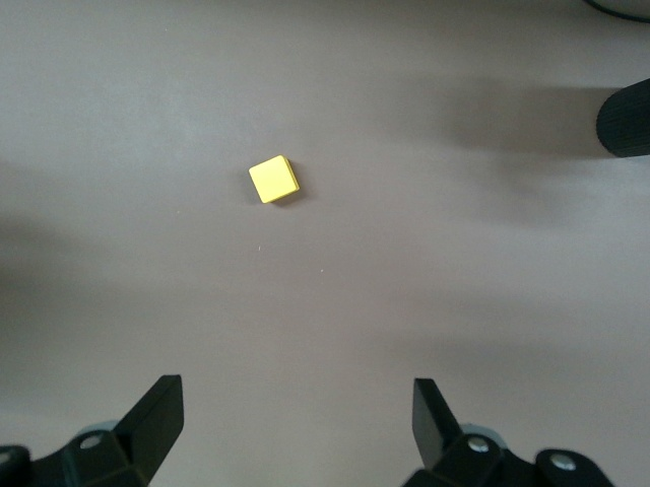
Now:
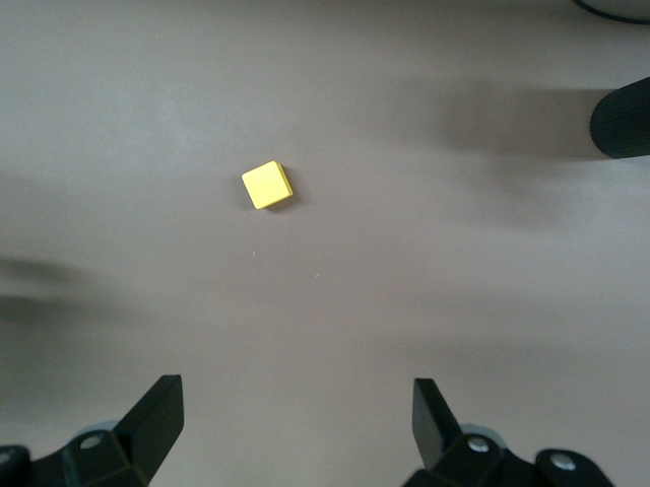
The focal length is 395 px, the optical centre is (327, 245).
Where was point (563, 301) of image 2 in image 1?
[566, 299]
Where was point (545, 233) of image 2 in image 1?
[550, 231]
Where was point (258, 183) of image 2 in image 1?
[265, 177]
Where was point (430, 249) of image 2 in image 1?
[435, 245]
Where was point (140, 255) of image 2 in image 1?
[146, 247]
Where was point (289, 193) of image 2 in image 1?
[296, 187]
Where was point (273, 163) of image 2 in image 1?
[280, 158]
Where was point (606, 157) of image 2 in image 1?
[612, 156]
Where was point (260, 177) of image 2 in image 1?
[267, 171]
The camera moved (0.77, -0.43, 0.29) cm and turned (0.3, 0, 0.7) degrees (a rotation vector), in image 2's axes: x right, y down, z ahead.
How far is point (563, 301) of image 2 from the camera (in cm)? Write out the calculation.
Match in image 1: (566, 299)
Lens distortion: small
Without the rotation = (566, 299) rotated by (-0.3, 0, -0.7) degrees = (567, 298)
Disparity in x = 567 − 563 = 4 px, too small to triangulate
Depth ≈ 57.5 cm
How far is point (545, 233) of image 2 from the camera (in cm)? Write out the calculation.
Match in image 1: (550, 231)
Lens distortion: small
Without the rotation = (550, 231) rotated by (-0.3, 0, -0.7) degrees = (550, 230)
Disparity in x = 550 − 545 = 5 px, too small to triangulate
Depth ≈ 56.2 cm
